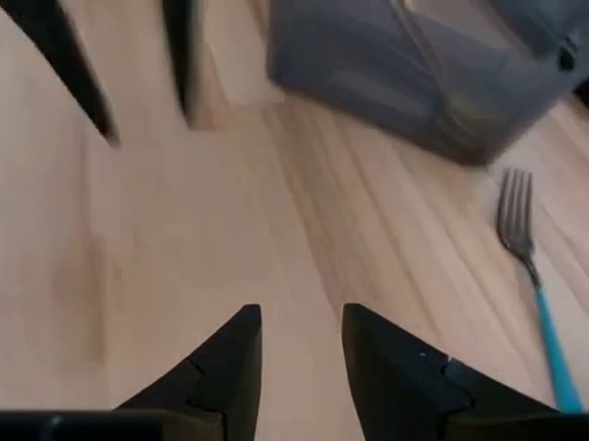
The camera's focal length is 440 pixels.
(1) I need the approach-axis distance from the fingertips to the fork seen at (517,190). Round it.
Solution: 0.18 metres forward.
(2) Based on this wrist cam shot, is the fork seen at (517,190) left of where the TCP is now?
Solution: No
